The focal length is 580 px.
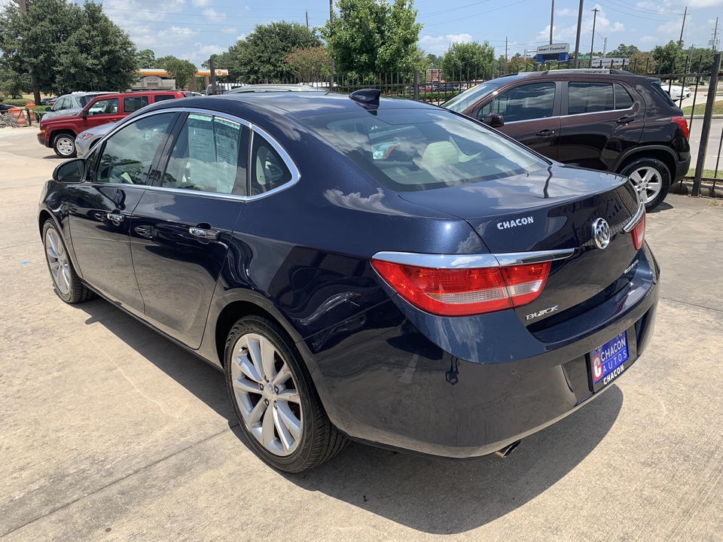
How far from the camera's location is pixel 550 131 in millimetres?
7332

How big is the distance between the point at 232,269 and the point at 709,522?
2.21 meters

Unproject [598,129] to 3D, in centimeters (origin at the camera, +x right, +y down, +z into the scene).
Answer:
(294, -175, 723)

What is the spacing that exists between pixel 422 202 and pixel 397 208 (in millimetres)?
121

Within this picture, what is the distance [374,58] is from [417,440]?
2684 centimetres

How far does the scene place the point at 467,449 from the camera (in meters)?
2.08

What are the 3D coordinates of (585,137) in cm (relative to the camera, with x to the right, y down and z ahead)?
(280, -167, 727)

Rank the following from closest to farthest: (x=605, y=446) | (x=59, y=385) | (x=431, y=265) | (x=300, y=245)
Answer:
(x=431, y=265), (x=300, y=245), (x=605, y=446), (x=59, y=385)

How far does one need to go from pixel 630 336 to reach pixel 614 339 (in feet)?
0.58

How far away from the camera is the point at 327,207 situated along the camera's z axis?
7.70ft

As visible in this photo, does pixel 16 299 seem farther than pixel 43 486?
Yes

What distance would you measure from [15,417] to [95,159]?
1816 mm

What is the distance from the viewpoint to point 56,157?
56.9 feet

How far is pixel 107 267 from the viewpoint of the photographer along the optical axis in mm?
3789

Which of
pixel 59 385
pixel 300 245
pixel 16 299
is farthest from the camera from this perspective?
pixel 16 299

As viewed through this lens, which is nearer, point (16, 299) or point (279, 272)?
point (279, 272)

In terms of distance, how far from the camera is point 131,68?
43219 mm

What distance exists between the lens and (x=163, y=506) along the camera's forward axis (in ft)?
8.15

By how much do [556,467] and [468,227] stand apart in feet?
4.36

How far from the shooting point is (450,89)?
1416 cm

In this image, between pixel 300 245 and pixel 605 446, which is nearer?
pixel 300 245

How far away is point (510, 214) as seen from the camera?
6.91ft

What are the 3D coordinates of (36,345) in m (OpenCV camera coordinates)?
(-2.29, 0.52, 4.10)
